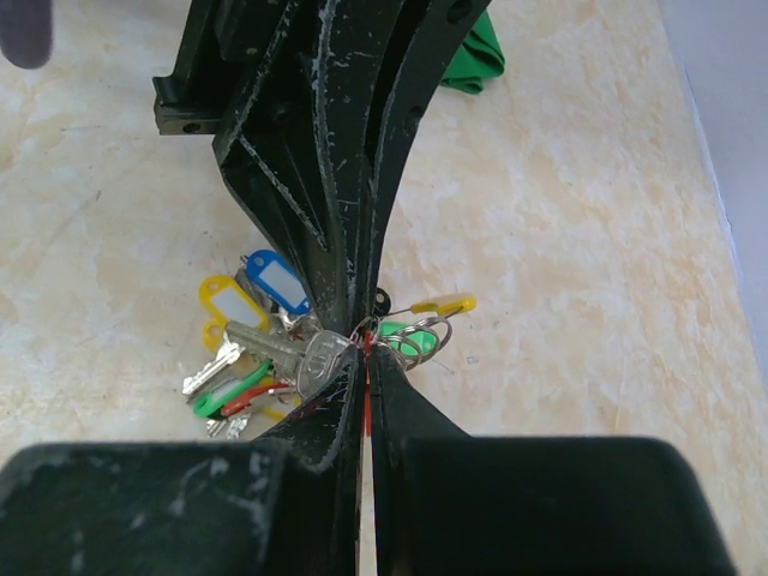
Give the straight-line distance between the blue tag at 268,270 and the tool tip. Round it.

Around 0.15m, I'd say.

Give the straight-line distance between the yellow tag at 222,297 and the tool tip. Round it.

Around 0.15m, I'd say.

